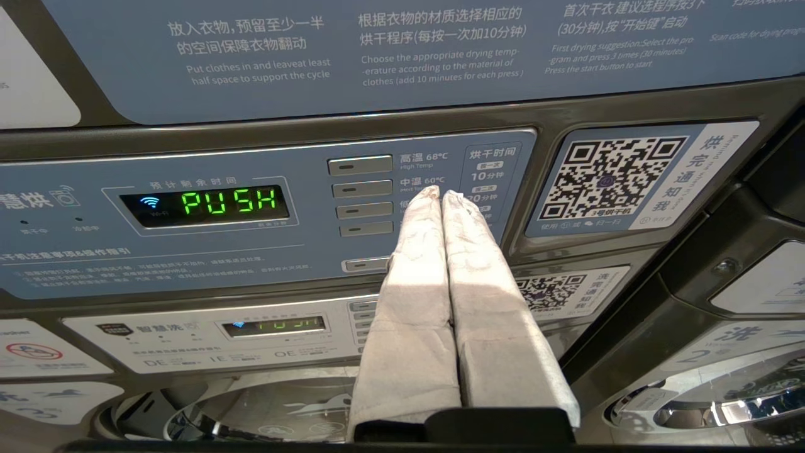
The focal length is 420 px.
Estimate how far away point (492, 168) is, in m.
0.197
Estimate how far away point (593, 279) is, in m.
0.324
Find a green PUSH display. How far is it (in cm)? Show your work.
Pixel: (229, 202)
Edge pixels: (130, 212), (285, 201)
Span in pixels = √((285 - 130)² + (212 - 201)²) = 155 px
Actual span ≈ 7.0 cm
Distance from the camera = focal length × actual span / span in pixels = 420 × 7.0 / 155 = 19.0 cm
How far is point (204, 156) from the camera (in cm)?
16.8
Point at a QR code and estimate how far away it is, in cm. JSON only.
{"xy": [613, 176], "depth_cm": 22.3}
